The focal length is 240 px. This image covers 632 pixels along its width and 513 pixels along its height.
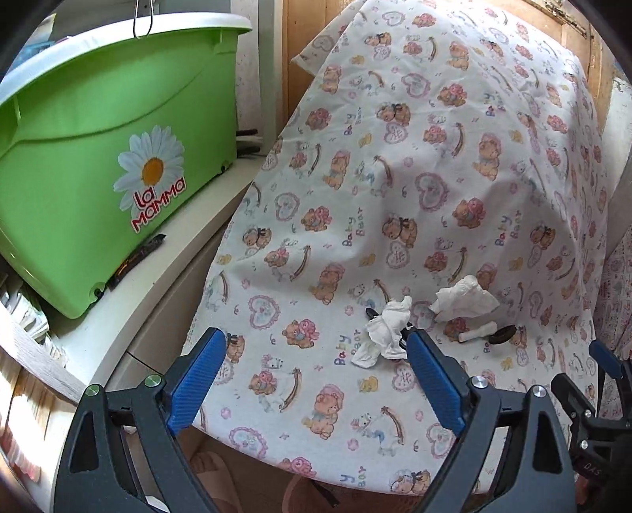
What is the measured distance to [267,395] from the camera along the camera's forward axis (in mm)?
184

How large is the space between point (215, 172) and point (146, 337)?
276 millimetres

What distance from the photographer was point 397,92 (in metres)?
0.207

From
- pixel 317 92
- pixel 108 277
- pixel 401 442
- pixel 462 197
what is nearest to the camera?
pixel 401 442

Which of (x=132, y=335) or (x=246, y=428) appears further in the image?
(x=132, y=335)

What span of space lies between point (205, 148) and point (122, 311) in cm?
25.3

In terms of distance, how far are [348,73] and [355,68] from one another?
1.2 cm

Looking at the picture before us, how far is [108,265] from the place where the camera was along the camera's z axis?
0.209m

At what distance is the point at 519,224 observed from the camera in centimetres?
17.0

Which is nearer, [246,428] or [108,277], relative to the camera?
[246,428]

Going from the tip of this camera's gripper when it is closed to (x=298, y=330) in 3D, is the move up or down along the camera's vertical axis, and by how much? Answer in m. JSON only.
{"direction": "down", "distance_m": 0.030}

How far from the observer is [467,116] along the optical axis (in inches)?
6.93

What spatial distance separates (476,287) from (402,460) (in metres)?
0.171

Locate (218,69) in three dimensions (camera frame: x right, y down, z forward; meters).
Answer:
(-0.135, -0.273, 0.240)

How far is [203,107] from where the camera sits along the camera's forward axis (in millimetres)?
258

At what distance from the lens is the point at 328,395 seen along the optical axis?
187 mm

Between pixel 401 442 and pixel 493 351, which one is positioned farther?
pixel 493 351

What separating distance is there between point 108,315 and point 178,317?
103 millimetres

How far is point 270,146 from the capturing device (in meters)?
0.403

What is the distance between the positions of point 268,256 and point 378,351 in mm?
142

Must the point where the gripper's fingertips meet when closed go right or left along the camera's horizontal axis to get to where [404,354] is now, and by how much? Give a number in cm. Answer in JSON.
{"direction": "right", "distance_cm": 8.3}

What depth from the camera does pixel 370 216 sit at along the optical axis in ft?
0.737

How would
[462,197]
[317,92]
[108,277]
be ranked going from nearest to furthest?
[462,197] < [108,277] < [317,92]

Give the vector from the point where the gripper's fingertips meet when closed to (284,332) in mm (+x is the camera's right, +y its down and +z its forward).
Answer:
(-28, 32, 94)

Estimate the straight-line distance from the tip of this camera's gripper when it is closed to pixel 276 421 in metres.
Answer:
0.109

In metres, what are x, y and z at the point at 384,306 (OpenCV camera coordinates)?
(0.073, 0.044, 0.243)

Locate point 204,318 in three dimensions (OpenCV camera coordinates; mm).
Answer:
(-111, 55, 221)
